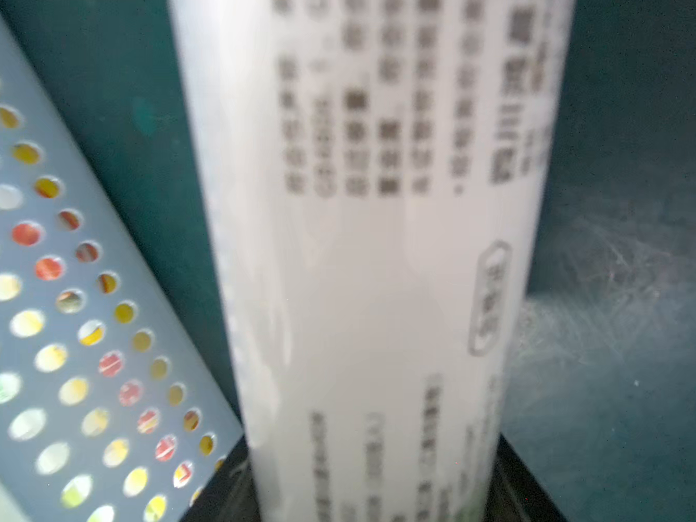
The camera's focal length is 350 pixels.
range to the spot at x=197, y=426 - 18 cm
the spot at x=617, y=240 camera distance - 10 cm
depth at the spot at x=0, y=133 - 14 cm
camera depth of the spot at x=633, y=394 - 11 cm
the spot at x=591, y=52 or the spot at x=17, y=427 nearer camera - the spot at x=591, y=52
